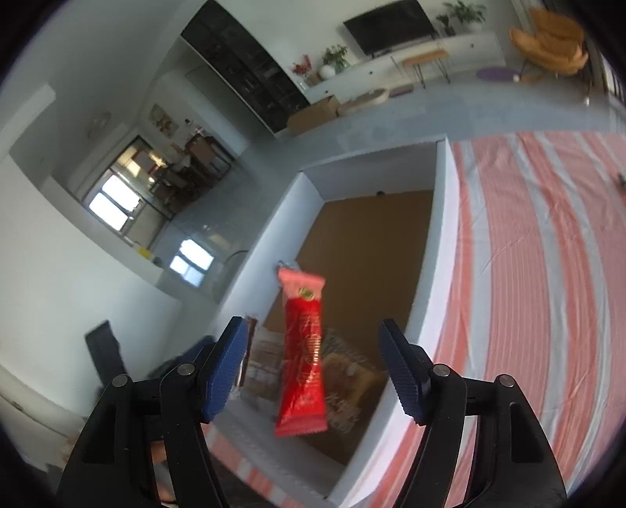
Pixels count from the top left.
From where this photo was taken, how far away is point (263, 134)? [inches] 158.1 inches.
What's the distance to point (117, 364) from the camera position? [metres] 0.139 metres.
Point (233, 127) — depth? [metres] 3.827 metres.
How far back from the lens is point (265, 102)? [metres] 2.798 metres.
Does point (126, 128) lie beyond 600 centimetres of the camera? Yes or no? No.
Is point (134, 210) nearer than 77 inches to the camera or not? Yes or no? No.
